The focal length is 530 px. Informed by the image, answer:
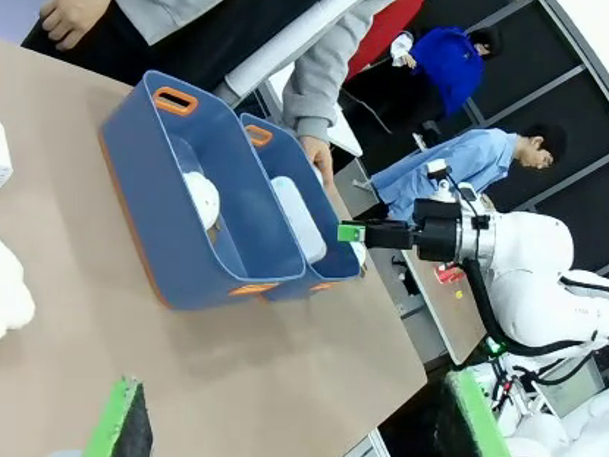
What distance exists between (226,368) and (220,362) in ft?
0.035

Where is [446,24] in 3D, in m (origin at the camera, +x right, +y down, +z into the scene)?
(1.443, -2.074, 5.013)

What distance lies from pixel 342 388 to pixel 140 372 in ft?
1.342

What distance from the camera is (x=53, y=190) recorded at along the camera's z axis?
0.492 metres

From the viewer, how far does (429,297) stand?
2068mm

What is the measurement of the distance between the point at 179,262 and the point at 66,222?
12.2 cm

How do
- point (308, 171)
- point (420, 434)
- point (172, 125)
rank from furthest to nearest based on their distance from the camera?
1. point (420, 434)
2. point (308, 171)
3. point (172, 125)

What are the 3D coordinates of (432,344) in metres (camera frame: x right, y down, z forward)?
(0.602, 0.542, 2.416)

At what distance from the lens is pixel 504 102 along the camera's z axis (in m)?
4.748

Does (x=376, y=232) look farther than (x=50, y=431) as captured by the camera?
Yes

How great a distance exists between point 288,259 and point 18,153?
14.19 inches

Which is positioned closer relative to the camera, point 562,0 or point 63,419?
point 63,419

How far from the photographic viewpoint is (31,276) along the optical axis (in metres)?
0.419

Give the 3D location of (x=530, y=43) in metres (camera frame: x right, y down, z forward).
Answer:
(2.152, -1.773, 4.566)

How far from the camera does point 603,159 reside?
4.253m

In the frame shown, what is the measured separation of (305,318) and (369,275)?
14.84 inches

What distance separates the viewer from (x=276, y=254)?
2.301 ft

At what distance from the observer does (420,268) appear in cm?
214.3

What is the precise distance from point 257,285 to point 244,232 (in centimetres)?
15.5

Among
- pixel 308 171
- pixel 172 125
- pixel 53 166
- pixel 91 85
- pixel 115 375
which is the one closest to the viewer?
pixel 115 375

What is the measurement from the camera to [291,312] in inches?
31.07

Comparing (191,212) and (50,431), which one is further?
(191,212)

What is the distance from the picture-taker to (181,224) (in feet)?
1.740
